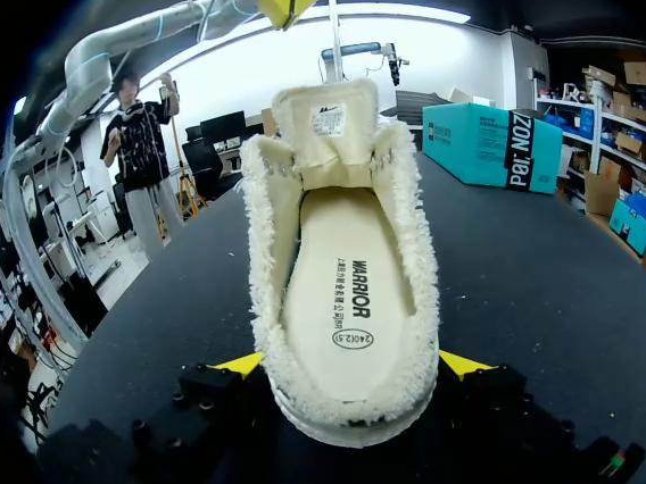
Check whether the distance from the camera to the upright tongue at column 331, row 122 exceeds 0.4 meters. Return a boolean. False
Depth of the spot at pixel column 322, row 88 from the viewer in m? Approximately 0.142 meters
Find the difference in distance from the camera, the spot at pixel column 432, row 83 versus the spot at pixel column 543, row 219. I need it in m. Approximately 2.312 meters
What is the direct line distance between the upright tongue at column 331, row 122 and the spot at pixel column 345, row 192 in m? Approximately 0.051 meters
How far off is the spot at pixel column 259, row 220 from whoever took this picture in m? Approximately 0.105 meters
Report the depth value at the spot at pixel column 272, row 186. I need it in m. Approximately 0.118 meters
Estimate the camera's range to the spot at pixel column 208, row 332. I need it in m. Approximately 0.139 meters
